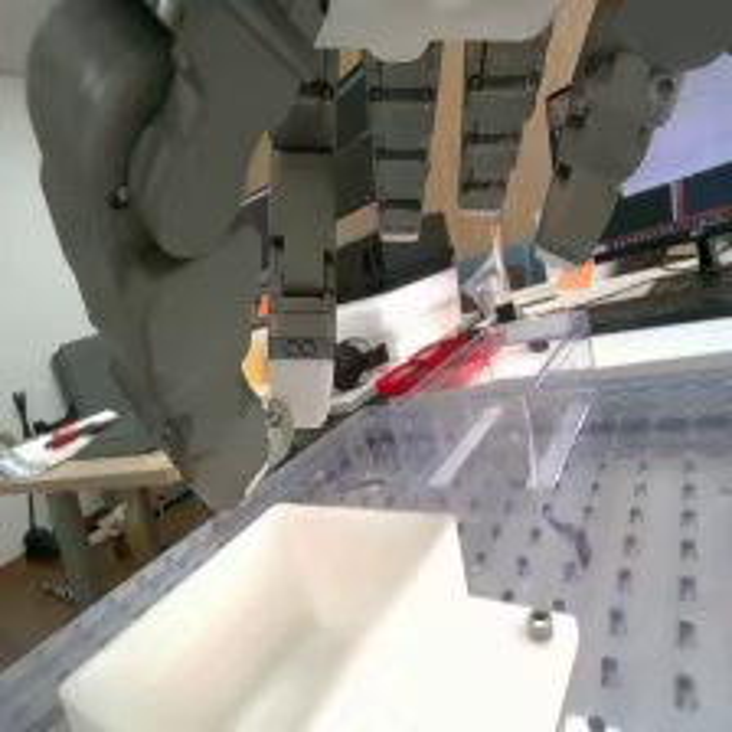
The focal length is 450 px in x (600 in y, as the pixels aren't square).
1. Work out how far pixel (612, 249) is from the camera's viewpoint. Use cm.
100 cm.
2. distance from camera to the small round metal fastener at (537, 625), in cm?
18 cm.
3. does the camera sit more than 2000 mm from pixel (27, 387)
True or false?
True.
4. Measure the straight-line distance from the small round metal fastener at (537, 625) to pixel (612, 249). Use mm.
986 mm.
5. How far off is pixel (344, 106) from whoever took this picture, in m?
1.51 m.
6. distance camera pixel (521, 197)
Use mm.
2658 mm.
